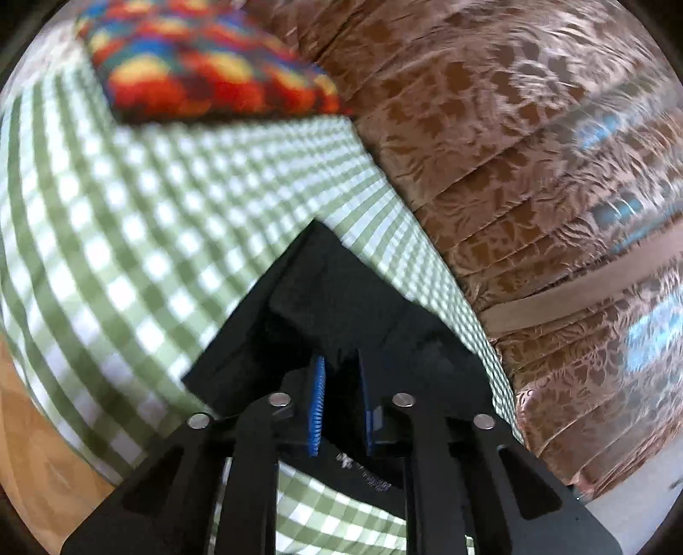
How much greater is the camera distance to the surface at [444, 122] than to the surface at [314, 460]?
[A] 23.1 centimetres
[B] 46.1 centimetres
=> [A]
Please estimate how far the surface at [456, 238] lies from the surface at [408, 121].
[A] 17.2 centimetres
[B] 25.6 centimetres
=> [B]
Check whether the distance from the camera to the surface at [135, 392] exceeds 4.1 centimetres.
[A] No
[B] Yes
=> [B]
